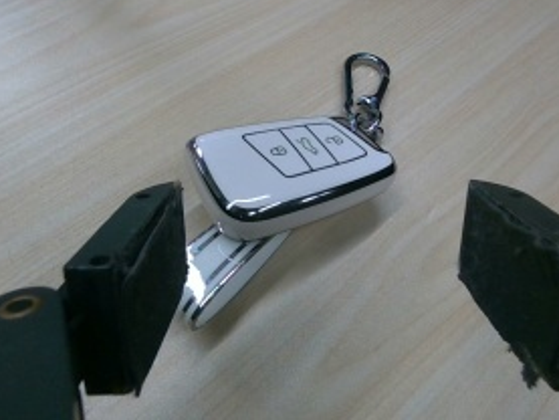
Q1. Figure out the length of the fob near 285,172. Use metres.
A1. Around 0.066 metres long.

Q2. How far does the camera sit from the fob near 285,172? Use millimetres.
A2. The depth is 137 millimetres.

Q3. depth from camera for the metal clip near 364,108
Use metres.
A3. About 0.192 metres.

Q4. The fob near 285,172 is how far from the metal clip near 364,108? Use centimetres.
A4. About 7.0 centimetres.

